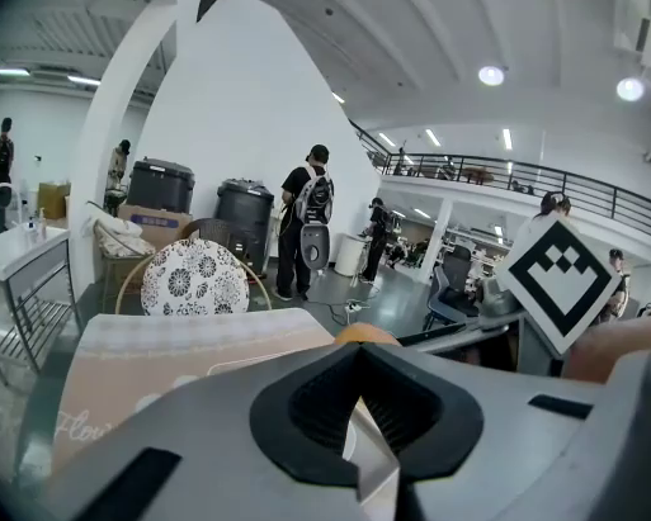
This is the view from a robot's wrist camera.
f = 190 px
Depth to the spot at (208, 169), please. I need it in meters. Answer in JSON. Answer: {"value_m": 2.028}
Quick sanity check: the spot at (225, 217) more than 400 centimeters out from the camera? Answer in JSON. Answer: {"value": false}
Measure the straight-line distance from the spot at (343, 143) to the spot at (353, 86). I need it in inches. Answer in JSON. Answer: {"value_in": 188.5}
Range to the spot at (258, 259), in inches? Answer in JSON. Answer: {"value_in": 81.8}
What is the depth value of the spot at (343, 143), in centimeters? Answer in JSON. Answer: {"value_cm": 291.8}
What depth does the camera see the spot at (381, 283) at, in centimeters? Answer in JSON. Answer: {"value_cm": 363.7}
